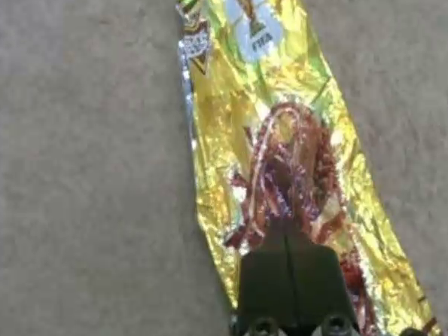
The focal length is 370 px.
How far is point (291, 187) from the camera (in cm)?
15.0
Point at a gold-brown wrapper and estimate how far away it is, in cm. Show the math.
Pixel: (274, 140)
Edge pixels: (196, 207), (357, 139)
Span in pixels = sqrt((357 - 196)^2 + (207 - 139)^2) = 175 px
Actual span: about 7.0 cm
Distance = focal length * actual span / span in pixels = 370 * 7.0 / 175 = 14.8 cm
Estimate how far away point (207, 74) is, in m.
0.16
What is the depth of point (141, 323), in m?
0.12
